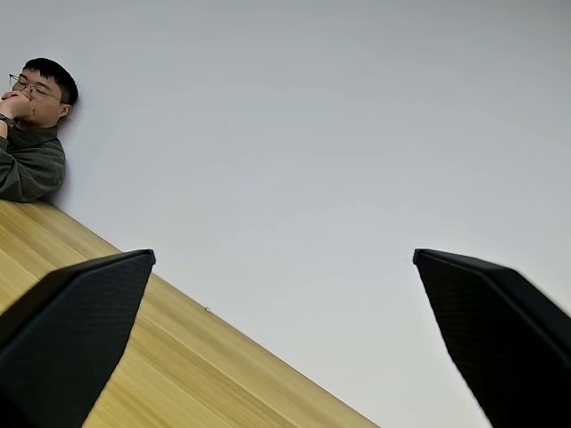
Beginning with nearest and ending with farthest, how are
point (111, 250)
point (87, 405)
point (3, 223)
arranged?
1. point (87, 405)
2. point (3, 223)
3. point (111, 250)

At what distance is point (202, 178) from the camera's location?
2.693ft

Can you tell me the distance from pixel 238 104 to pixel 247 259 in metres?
0.466

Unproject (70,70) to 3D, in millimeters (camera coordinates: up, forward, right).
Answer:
(563, 937, -758)

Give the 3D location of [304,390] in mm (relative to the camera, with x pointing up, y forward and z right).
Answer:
(-385, 659, 43)

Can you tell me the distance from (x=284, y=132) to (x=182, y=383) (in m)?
0.658

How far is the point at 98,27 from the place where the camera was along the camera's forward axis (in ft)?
3.036

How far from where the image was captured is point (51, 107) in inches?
34.41

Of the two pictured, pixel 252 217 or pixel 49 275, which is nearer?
pixel 49 275

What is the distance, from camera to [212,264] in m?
0.795

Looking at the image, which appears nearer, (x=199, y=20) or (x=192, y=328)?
(x=192, y=328)

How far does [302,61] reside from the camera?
790 millimetres

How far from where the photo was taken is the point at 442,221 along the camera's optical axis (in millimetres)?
698

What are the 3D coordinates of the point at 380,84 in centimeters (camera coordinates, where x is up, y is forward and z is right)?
(40.8, 74.9, 25.8)

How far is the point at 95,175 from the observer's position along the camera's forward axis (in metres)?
0.893

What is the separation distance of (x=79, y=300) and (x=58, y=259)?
743 mm

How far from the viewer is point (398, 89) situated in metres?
0.739

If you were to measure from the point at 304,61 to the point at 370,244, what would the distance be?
0.560m

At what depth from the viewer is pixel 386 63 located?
750 mm

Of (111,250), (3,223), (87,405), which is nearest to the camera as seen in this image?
(87,405)

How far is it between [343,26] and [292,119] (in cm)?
30.1

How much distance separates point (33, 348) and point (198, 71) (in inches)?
38.63
